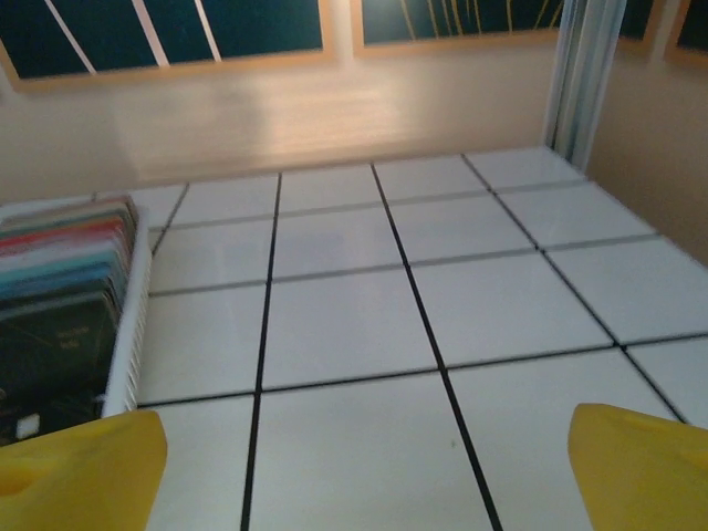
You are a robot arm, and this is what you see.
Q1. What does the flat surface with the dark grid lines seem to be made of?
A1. Glossy white tiles

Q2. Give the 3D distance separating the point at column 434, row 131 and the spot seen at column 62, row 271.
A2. Around 400 millimeters.

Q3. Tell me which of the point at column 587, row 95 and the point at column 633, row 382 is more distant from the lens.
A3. The point at column 587, row 95, I'd say.

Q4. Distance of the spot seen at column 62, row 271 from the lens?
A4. Maybe 235 millimeters.

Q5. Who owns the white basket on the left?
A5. The photo can't show that

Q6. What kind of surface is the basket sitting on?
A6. It is sitting on a white tiled surface with dark lines between the tiles.

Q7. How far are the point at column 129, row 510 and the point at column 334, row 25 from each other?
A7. Approximately 462 millimeters.

